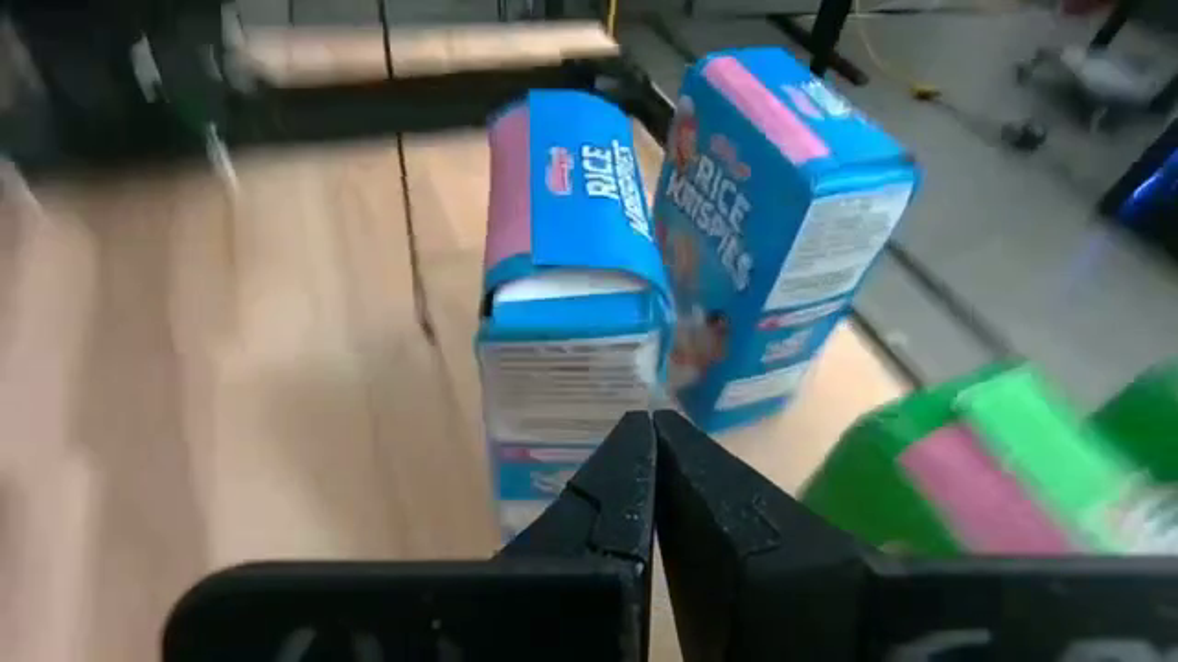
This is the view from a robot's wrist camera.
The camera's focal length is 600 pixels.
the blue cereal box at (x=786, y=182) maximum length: 113 mm
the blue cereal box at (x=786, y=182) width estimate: 78 mm
